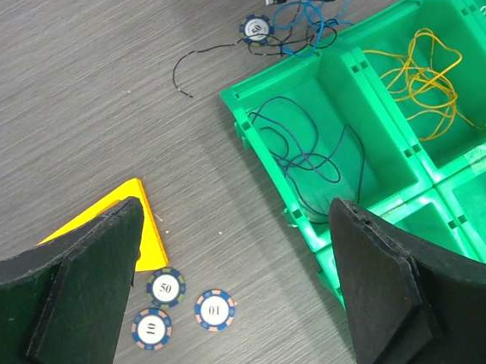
**Which direction in the picture, right or left, would the small disc @ <166, 282> travel if it were pushed directly toward the gripper?
Options: right | left**
right

**Were the small disc @ <166, 282> moved across to the gripper's other side, would it appear left of the gripper in the image?
Options: no | yes**
no

